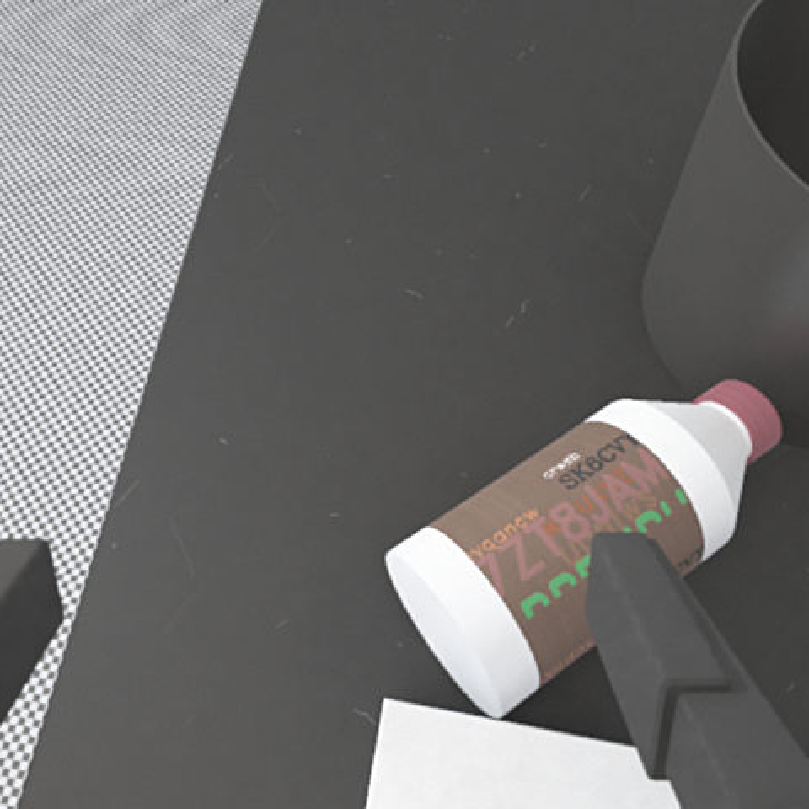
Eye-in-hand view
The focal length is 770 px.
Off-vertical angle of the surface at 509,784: 90 deg
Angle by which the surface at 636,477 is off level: 0 deg
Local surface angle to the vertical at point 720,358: 4 deg
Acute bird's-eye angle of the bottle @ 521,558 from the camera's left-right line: 35 deg
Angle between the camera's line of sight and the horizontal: 61 deg
